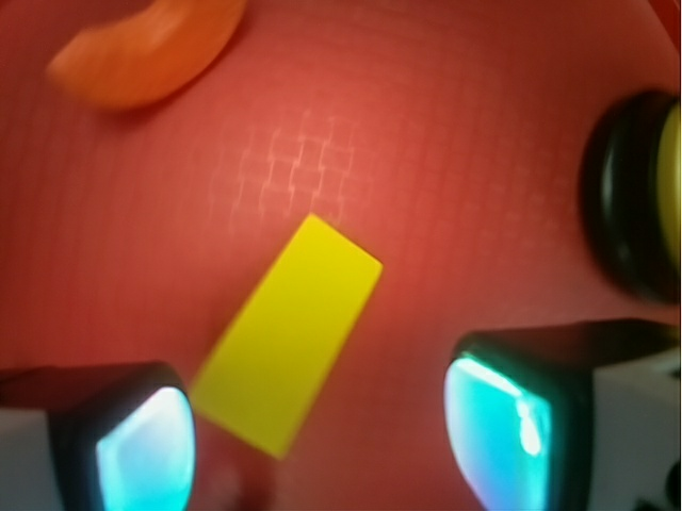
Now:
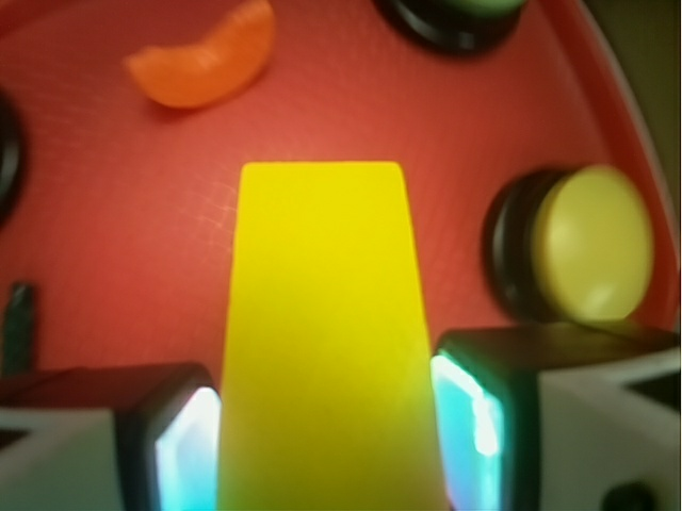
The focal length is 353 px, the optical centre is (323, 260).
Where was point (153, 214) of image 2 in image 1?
[144, 255]
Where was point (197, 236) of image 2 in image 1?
[205, 272]
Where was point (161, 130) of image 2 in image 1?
[125, 140]
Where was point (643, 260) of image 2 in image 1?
out of view
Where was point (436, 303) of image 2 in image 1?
[528, 295]
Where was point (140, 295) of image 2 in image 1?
[153, 358]
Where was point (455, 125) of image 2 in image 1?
[524, 43]
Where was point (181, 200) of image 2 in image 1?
[174, 229]
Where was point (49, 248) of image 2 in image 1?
[33, 323]
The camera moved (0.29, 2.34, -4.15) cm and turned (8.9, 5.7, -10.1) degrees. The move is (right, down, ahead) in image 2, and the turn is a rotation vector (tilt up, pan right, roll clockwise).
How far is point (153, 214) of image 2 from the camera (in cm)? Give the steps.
In image 1: (144, 255)
Lens distortion: small
Without the rotation = (144, 255) rotated by (-8.9, -5.7, 10.1) degrees = (96, 275)
Disparity in y = 275 - 214 = 61 px
Pixels from centre = 275 - 260 = 15 px
Depth = (focal length × move down - pixels from centre × move ahead) / disparity = (353 × 2.34 - 15 × (-4.15)) / 61 = (826.02 - (-62.25)) / 61 = 888.27 / 61 = 14.6 cm
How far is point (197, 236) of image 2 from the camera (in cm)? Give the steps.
In image 1: (205, 272)
Lens distortion: small
Without the rotation = (205, 272) rotated by (-8.9, -5.7, 10.1) degrees = (157, 304)
Disparity in y = 304 - 236 = 68 px
Pixels from centre = 304 - 260 = 44 px
Depth = (focal length × move down - pixels from centre × move ahead) / disparity = (353 × 2.34 - 44 × (-4.15)) / 68 = (826.02 - (-182.6)) / 68 = 1008.62 / 68 = 14.8 cm
